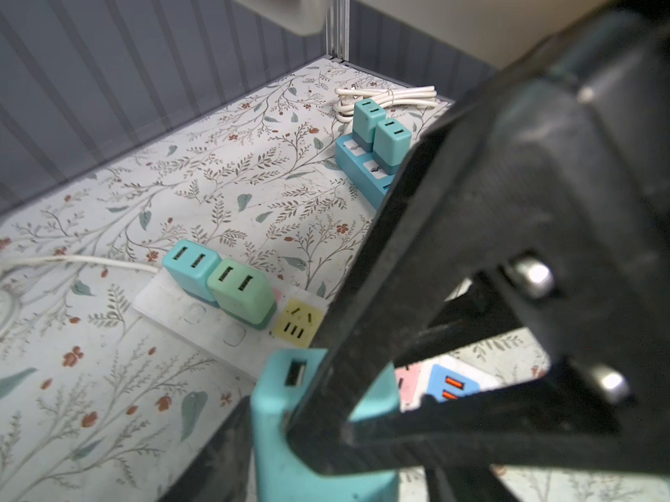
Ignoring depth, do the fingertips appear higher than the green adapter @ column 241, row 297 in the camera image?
No.
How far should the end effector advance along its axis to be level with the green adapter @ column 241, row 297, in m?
Roughly 0.101 m.
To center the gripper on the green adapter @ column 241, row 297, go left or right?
The answer is left.
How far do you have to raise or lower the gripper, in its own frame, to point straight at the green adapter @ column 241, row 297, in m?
Shift 0.027 m down.
